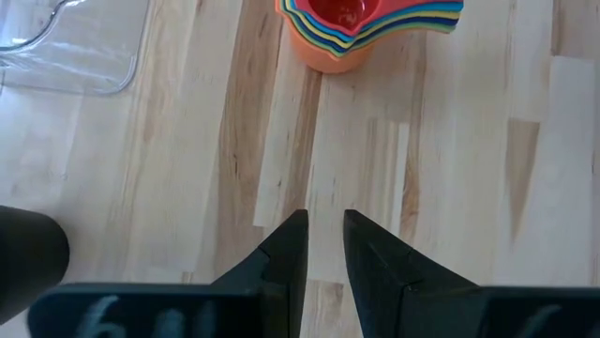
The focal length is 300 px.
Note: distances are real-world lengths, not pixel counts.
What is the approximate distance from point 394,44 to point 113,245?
0.323m

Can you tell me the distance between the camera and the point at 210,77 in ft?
0.951

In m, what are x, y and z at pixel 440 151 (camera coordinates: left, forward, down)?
(-0.130, 0.285, -0.019)

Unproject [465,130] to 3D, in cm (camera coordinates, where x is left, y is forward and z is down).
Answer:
(-15.6, 28.8, -3.9)

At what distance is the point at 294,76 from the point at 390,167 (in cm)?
12.5

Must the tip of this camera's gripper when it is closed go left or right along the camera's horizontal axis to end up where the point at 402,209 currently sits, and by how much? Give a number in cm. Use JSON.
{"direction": "right", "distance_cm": 8.2}

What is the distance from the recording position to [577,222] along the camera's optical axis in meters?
0.279

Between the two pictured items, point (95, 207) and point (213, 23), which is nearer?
point (95, 207)

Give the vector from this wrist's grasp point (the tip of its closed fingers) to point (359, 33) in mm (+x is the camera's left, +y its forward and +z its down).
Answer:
(-33, 118, -123)

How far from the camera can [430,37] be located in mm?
298

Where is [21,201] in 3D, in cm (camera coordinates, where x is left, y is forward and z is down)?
(25.6, 27.4, 2.7)

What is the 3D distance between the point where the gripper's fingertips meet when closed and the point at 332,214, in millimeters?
170

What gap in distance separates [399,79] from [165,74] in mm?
225

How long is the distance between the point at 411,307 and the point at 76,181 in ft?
1.042

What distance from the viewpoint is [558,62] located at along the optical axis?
29.6cm

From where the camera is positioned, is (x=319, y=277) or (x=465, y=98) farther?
(x=465, y=98)

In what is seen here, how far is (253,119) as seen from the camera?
0.286m

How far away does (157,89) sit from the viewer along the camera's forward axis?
288 mm

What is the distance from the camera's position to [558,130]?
28.8 cm

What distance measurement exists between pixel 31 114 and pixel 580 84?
52.9 cm

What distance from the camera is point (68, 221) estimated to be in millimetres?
273

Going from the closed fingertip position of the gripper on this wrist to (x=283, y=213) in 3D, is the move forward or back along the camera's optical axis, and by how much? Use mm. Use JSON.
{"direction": "forward", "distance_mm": 167}

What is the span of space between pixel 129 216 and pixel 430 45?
32.8cm

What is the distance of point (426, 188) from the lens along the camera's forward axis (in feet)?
0.921
